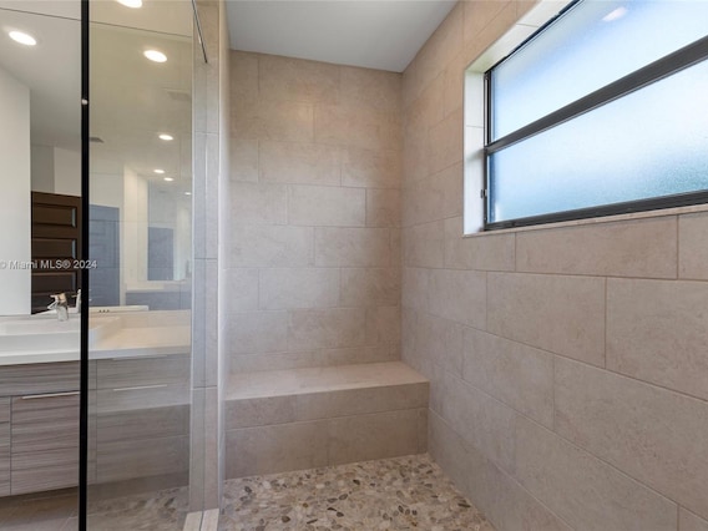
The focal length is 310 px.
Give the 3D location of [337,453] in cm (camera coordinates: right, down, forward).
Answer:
(-11, 118, 196)

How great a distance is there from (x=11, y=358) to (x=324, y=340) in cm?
173

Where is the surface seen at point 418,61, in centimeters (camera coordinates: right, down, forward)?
(45, -148, 229)

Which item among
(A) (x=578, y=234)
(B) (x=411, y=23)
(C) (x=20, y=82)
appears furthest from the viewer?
(B) (x=411, y=23)

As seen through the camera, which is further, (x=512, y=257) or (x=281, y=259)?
(x=281, y=259)

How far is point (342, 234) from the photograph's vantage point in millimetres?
2418

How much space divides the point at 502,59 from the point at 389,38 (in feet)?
2.71

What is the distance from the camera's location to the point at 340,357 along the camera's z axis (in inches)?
95.6

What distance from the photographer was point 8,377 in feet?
4.65

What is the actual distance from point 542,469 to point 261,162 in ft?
7.58

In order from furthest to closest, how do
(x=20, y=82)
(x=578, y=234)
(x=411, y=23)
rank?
1. (x=411, y=23)
2. (x=20, y=82)
3. (x=578, y=234)

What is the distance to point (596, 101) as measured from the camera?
3.96 feet

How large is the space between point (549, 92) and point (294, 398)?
205cm

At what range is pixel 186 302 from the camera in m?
1.36

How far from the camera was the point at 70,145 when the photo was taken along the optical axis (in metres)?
1.31

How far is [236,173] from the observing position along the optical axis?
2183mm

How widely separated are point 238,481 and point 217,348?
914 mm

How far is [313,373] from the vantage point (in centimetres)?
225

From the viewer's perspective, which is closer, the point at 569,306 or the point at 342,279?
the point at 569,306

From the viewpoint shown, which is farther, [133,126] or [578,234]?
[578,234]

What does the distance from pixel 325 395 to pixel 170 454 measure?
36.9 inches

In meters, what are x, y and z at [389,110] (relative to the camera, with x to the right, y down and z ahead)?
(0.27, -1.25, 2.53)

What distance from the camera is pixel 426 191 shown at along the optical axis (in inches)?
85.7
